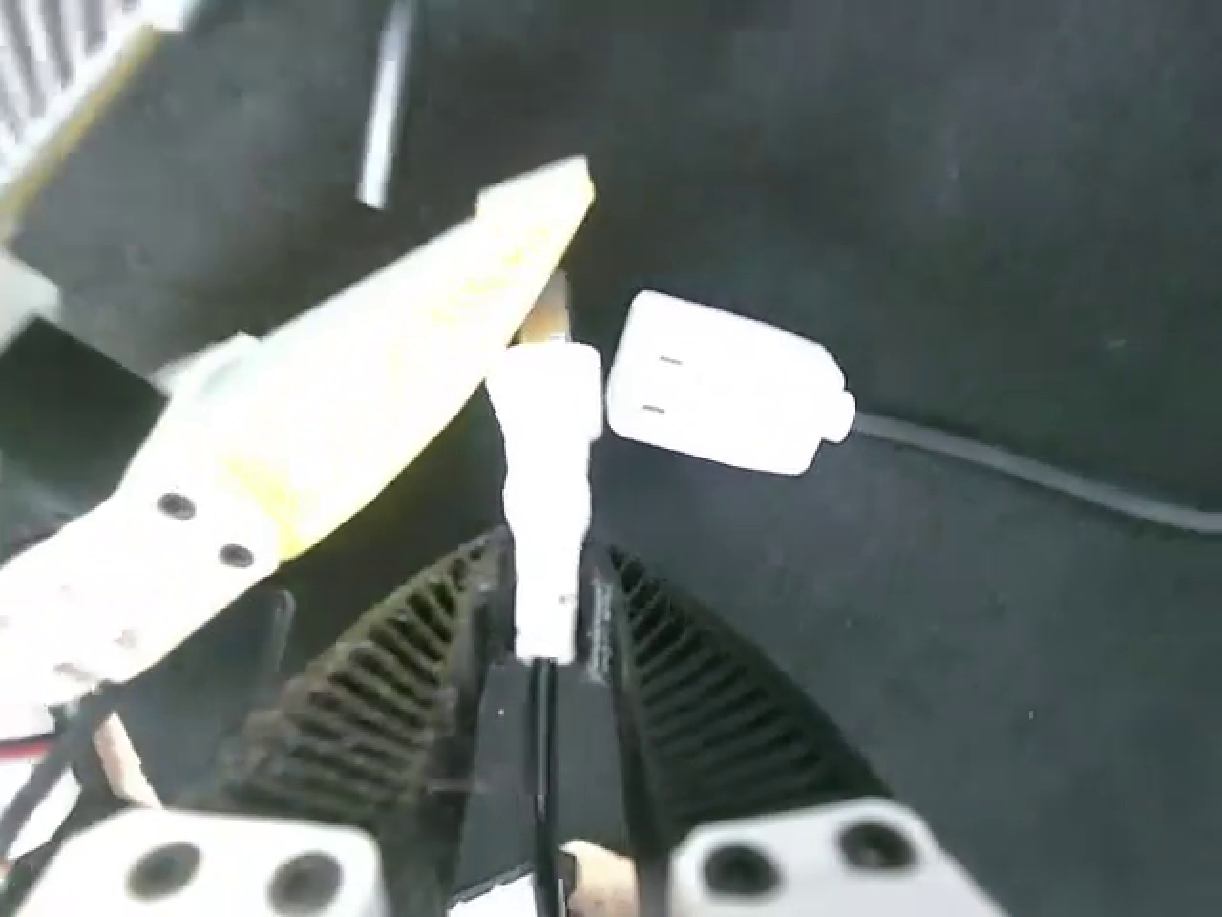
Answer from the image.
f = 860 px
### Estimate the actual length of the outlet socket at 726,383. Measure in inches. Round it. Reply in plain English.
The span of the outlet socket at 726,383 along its longest direction is 2 in.

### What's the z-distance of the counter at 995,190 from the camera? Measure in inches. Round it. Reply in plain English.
Judging by eye, the counter at 995,190 is 7 in from the camera.

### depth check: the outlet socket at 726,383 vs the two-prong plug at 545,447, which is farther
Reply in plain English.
Given the outlet socket at 726,383 and the two-prong plug at 545,447, the farther one from the lens is the outlet socket.

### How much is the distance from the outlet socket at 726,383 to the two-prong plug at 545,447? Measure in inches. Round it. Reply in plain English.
Between the outlet socket at 726,383 and the two-prong plug at 545,447, the distance is 3 in.

